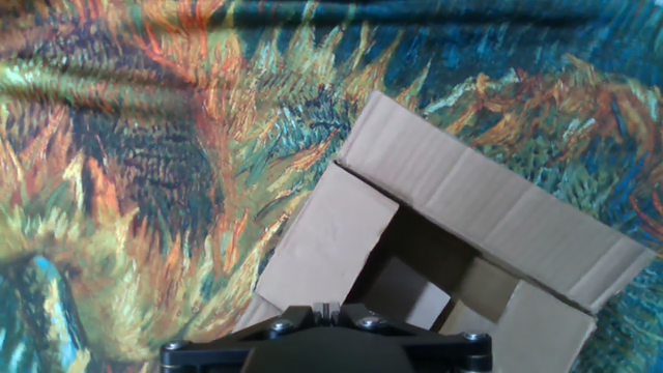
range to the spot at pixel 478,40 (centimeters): 46.1
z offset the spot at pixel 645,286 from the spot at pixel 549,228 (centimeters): 15.0
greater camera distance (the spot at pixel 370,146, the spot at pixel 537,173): spot at pixel 537,173
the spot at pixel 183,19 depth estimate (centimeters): 45.7
